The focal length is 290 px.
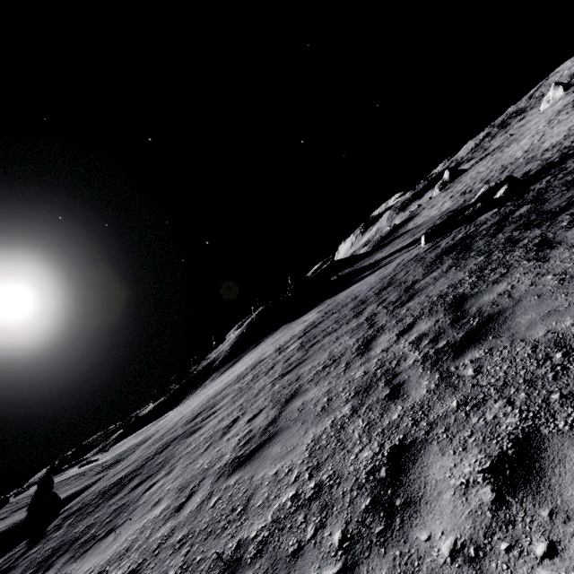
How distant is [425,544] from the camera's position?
2.01 m

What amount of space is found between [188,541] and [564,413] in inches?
178

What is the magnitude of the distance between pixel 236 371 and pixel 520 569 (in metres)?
17.5

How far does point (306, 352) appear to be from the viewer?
10297 mm

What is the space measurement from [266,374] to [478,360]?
856cm

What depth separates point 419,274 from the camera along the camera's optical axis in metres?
10.5

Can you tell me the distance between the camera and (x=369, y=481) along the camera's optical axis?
2.86 metres

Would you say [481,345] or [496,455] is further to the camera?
[481,345]

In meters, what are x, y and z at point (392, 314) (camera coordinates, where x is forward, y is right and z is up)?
(7.91, 2.90, -0.75)

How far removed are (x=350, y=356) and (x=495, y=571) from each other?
5152 millimetres

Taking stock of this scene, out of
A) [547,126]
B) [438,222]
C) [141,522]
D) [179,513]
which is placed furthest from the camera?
[547,126]

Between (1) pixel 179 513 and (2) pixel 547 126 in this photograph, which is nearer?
(1) pixel 179 513

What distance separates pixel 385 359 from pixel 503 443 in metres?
3.04

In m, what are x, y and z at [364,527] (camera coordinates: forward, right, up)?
(2.42, 0.66, -2.03)

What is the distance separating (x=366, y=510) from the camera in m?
2.57

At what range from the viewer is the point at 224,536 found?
346 centimetres

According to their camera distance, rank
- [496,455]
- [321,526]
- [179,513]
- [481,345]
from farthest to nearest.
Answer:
1. [179,513]
2. [481,345]
3. [321,526]
4. [496,455]

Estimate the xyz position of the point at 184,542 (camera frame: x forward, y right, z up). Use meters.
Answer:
(3.88, -1.39, -3.45)

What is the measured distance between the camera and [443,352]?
430 cm

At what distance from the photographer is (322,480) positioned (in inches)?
131

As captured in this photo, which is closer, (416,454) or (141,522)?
(416,454)

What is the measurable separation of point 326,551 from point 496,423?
6.07 ft

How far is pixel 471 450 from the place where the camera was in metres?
2.48
